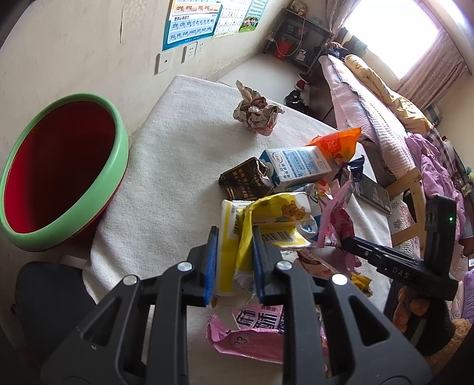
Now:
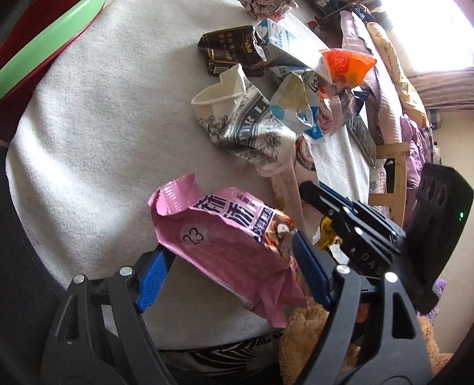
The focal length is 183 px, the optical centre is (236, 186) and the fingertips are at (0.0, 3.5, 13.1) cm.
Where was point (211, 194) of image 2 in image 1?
[244, 309]
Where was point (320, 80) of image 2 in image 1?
[320, 176]
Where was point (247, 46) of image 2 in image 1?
[256, 180]
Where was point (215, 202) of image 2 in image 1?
[248, 314]
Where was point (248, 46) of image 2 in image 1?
[257, 180]
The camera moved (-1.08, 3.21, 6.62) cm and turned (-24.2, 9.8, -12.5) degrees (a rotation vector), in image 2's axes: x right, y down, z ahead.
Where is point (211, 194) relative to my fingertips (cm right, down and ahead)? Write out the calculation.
Match in image 1: (244, 309)
Lens distortion: too large to triangulate
Estimated depth ≈ 12.5 cm
Right of the camera = (x − centre x) × depth ÷ focal length = (211 − 236) × 12.5 ÷ 183 = -1.7 cm
Down from the camera = (y − centre y) × depth ÷ focal length = (194 − 186) × 12.5 ÷ 183 = 0.5 cm
From the fingertips = (right, down, depth) − fingertips = (-1.7, 0.5, 12.5) − (0.0, 3.5, 13.1) = (-1.7, -3.0, -0.6) cm
Is that point where the fingertips would close? no
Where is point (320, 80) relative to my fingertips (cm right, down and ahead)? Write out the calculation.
Match in image 1: (320, 176)
Lens distortion: too large to triangulate
Estimated depth ≈ 18.7 cm
Right of the camera ≈ 10.8 cm
Down from the camera ≈ -13.5 cm
From the fingertips = (right, down, depth) − fingertips = (10.8, -13.5, 18.7) − (0.0, 3.5, 13.1) = (10.8, -17.0, 5.6) cm
Is that point where the fingertips would close? no
